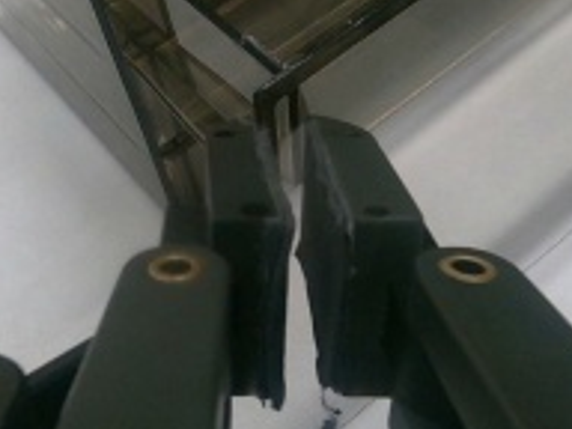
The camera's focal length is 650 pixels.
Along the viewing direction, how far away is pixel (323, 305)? roughly 9.9 cm
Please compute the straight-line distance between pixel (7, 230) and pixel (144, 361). roughly 15.3 cm
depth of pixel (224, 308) roughly 7.3 cm
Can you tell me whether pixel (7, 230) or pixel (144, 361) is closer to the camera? pixel (144, 361)
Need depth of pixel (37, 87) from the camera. roughly 22.7 cm
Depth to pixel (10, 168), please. roughly 20.9 cm
